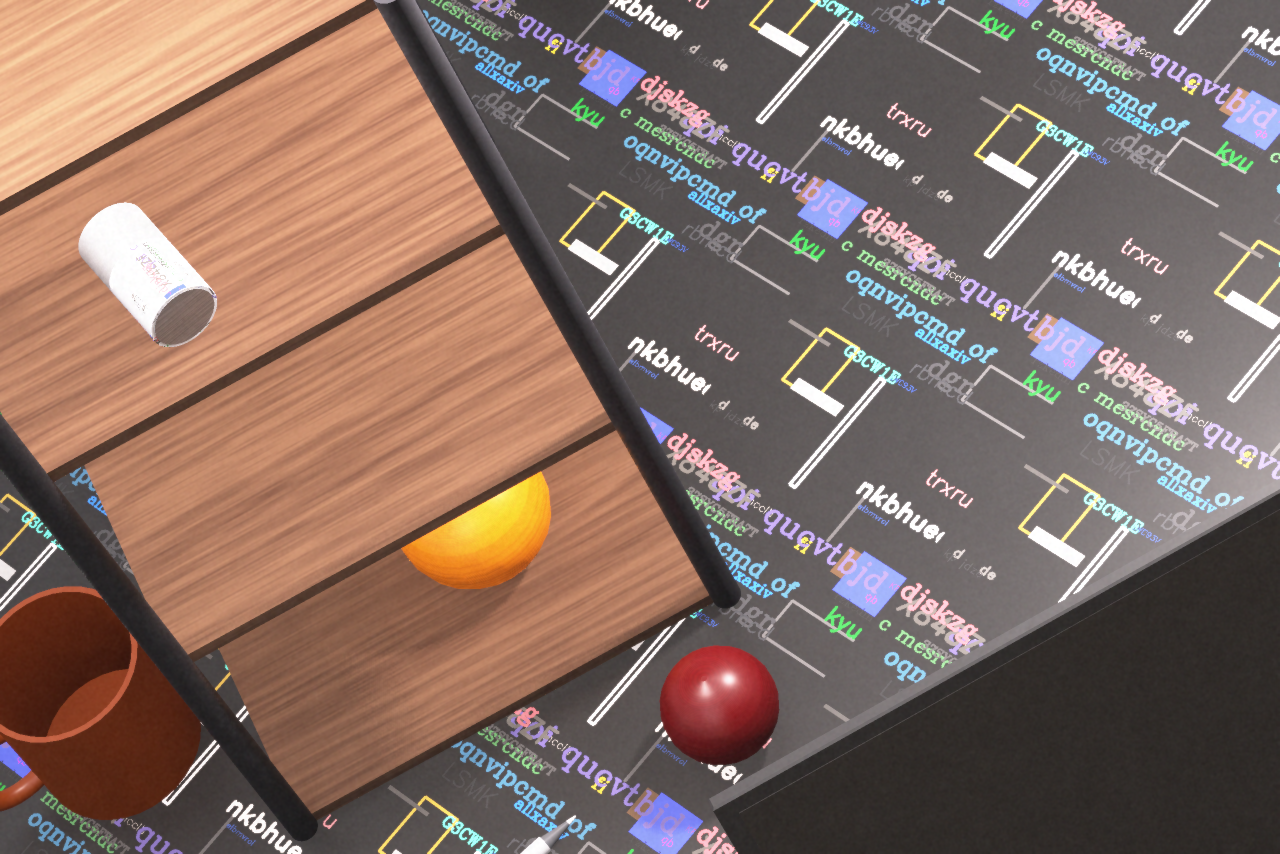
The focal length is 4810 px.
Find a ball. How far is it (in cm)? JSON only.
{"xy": [719, 705], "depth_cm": 225.0}
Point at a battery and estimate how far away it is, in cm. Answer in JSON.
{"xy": [147, 274], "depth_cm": 204.6}
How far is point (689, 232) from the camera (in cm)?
245.3
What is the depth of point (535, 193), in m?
2.492
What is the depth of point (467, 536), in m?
2.316
